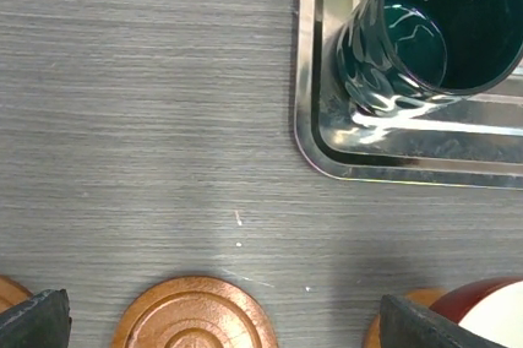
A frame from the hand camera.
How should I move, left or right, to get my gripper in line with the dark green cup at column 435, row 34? Pretty sure it's right.
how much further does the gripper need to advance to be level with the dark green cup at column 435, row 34 253 mm along the approach axis.
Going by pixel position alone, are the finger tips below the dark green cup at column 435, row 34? Yes.
